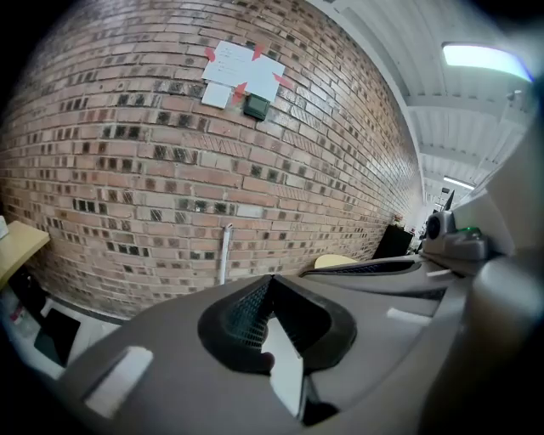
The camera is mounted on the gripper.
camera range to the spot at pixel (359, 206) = 38.6in
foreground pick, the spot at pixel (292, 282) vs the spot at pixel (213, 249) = the spot at pixel (292, 282)
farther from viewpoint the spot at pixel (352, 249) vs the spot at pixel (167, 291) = the spot at pixel (352, 249)
